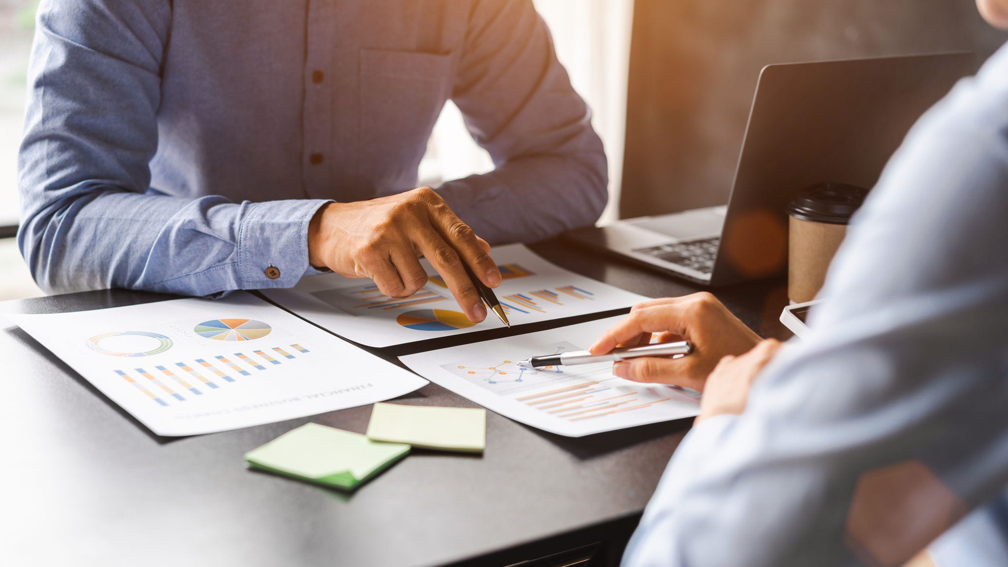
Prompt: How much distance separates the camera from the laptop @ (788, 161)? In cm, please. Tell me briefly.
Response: Around 106.5 centimetres.

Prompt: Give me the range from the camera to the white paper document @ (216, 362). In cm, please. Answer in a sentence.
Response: It's 85.8 centimetres away.

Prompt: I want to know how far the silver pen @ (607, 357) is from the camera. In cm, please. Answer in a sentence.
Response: I'd estimate 86.1 centimetres.

